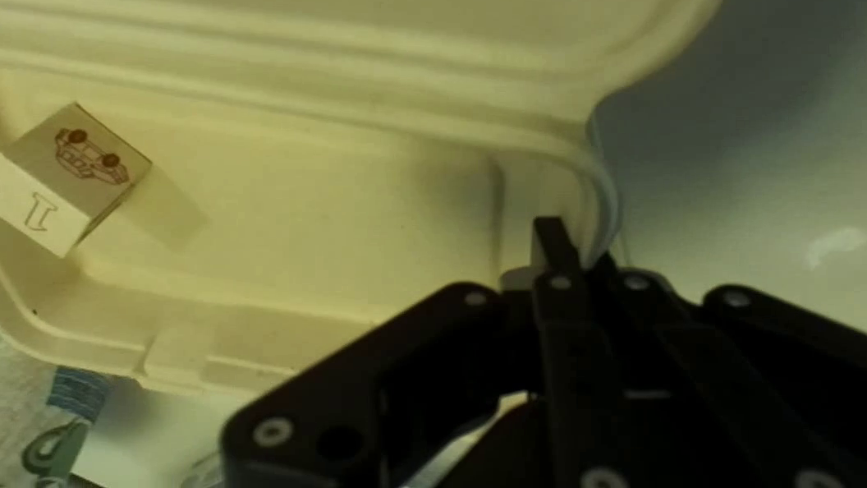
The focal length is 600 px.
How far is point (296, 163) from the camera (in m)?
0.200
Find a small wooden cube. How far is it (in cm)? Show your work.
Pixel: (64, 180)
Opposite edges: (16, 228), (104, 125)
Span in pixels = √((104 - 16)² + (228 - 125)²) = 135 px
Real span ≈ 4.2 cm
Distance = focal length · real span / span in pixels = 600 · 4.2 / 135 = 18.7 cm
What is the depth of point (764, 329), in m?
0.111
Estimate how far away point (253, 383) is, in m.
0.221
